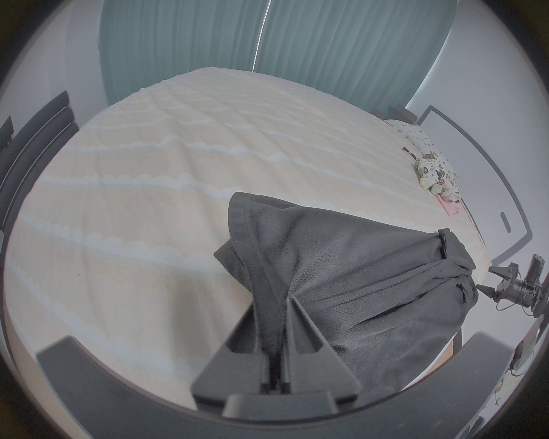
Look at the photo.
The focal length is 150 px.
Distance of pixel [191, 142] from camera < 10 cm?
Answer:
No
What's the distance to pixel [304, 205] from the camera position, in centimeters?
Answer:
Estimated at 15.8 cm.
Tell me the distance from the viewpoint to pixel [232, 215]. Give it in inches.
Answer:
It's 5.1 in away.
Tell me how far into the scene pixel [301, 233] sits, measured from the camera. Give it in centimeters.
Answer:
It's 13.8 cm away.
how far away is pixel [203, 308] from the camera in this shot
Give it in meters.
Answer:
Approximately 0.086 m.
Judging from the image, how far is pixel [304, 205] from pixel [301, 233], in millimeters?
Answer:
About 35 mm apart.
